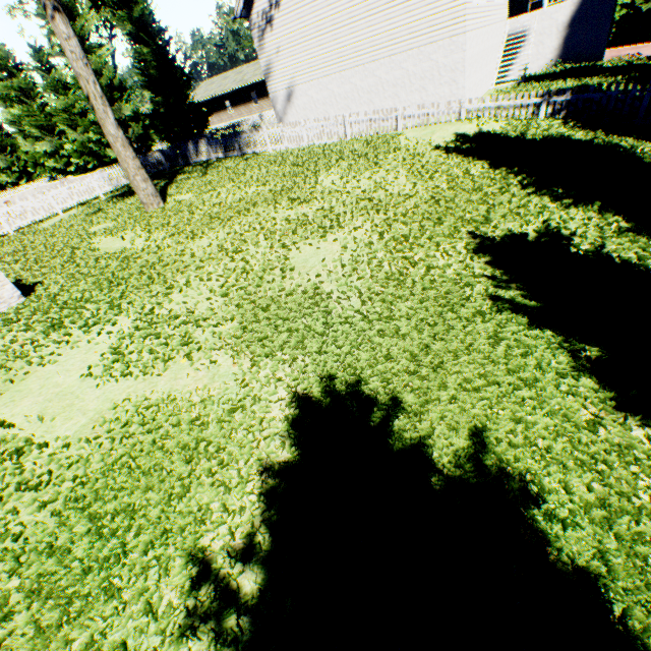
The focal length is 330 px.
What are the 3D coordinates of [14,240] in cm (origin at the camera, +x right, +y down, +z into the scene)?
(-1517, -415, 1589)

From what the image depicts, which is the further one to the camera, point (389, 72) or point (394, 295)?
point (389, 72)

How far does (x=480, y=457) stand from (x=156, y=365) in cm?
454

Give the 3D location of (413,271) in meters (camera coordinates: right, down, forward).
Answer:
(1.53, -0.95, 5.65)

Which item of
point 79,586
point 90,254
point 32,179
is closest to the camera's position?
point 79,586

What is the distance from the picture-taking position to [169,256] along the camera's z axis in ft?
26.9

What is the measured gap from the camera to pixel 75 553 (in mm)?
3037

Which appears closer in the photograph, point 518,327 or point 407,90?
point 518,327

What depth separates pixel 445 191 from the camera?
8062 millimetres

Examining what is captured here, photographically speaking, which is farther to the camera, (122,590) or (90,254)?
(90,254)

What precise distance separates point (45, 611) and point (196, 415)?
2018 millimetres

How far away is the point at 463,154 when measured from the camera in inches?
388

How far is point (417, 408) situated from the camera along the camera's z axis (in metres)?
3.70

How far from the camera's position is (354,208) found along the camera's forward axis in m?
8.36

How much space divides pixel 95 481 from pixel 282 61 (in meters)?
20.0

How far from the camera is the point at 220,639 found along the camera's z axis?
2.51 metres

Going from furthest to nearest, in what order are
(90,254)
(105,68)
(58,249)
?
(105,68)
(58,249)
(90,254)

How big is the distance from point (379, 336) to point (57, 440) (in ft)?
14.5

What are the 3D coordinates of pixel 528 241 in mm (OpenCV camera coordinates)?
(3760, -1555, 6031)

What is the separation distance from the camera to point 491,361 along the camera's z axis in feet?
13.4

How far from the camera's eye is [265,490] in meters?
3.20

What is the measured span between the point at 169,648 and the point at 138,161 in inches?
573

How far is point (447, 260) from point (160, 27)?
98.2ft
